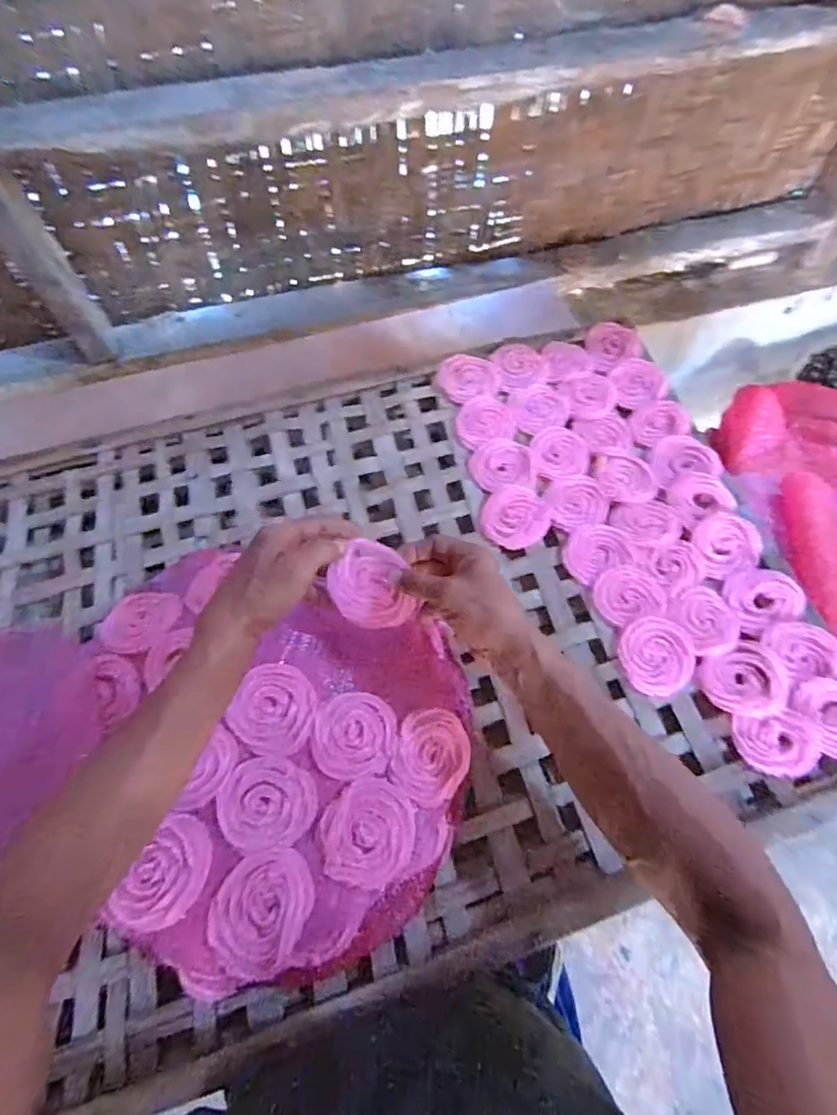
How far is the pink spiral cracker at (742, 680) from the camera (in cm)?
51.6
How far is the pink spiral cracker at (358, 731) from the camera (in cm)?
47.2
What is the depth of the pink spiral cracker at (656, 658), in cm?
53.7
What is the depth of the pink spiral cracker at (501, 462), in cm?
63.0
